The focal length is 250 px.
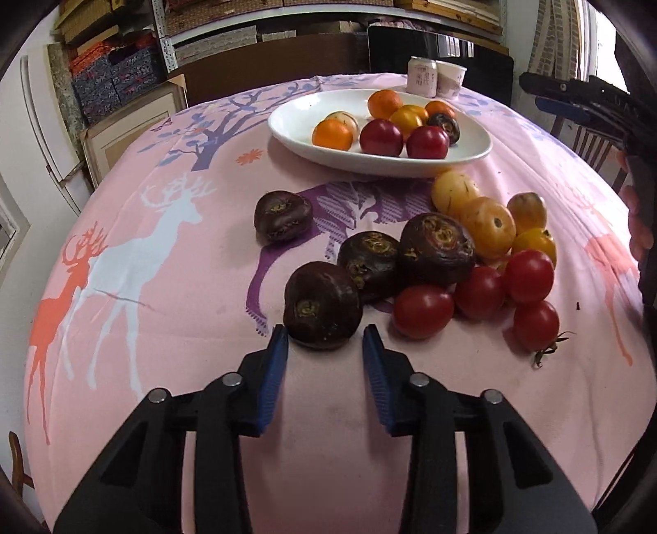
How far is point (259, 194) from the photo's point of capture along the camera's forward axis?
208 mm

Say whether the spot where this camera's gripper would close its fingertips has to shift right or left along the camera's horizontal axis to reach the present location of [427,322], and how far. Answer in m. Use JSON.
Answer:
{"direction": "right", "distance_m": 0.048}

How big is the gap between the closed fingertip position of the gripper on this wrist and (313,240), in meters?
0.070

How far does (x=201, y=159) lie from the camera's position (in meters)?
0.269

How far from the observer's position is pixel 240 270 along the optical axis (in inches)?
6.28

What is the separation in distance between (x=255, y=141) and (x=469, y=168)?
0.255 metres

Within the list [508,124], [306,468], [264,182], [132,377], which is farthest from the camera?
[508,124]

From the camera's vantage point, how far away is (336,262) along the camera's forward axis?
0.160m

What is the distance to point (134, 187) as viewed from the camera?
0.247m

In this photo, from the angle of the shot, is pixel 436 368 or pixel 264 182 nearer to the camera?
pixel 436 368

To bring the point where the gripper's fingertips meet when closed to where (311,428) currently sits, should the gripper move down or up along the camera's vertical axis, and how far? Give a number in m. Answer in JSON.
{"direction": "down", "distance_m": 0.038}

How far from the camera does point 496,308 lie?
11.2 centimetres

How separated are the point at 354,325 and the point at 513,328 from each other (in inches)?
3.81

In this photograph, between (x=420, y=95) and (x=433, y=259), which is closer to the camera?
(x=433, y=259)

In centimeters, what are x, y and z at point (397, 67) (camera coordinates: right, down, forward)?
(34.4, -96.0, 86.9)

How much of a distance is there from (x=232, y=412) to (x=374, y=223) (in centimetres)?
15.1

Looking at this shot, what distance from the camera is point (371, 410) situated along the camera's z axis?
10.4 centimetres

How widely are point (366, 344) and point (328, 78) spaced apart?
0.651 meters

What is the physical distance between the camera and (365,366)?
116mm

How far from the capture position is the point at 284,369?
112 millimetres

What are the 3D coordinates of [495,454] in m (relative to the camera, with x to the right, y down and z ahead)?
(0.045, 0.048, 0.041)

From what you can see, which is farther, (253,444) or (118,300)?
(118,300)

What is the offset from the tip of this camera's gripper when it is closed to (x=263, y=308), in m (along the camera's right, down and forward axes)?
(-0.035, -0.013, 0.011)

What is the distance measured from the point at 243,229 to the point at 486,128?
1.322 ft

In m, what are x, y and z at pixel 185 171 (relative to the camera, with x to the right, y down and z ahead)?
(-0.168, -0.120, 0.254)

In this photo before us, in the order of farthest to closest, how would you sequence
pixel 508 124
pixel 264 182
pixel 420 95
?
pixel 420 95, pixel 508 124, pixel 264 182

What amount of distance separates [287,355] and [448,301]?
0.084 metres
